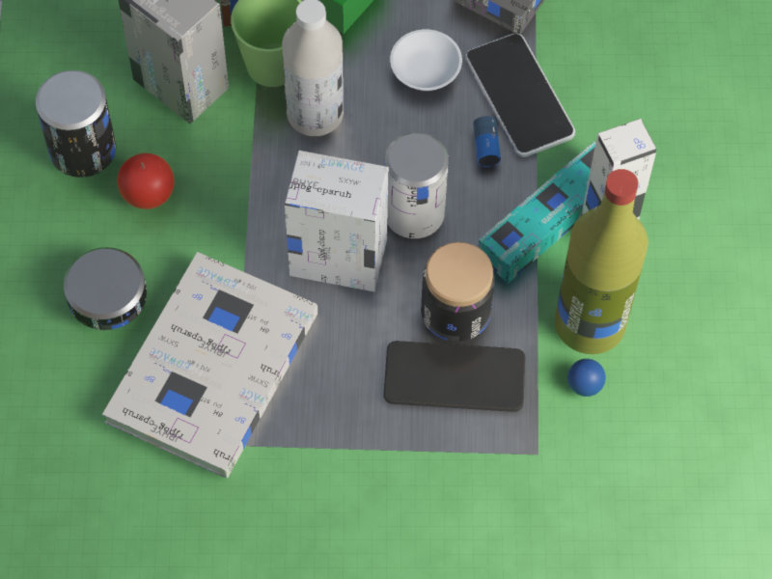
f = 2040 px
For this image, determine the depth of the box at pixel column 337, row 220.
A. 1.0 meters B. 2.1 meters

B. 2.1 meters

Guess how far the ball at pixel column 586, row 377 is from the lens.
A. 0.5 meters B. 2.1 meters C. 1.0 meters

B. 2.1 meters

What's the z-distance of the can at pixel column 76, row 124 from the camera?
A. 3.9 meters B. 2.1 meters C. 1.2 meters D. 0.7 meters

B. 2.1 meters

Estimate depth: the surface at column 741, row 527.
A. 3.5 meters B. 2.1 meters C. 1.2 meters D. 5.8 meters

B. 2.1 meters

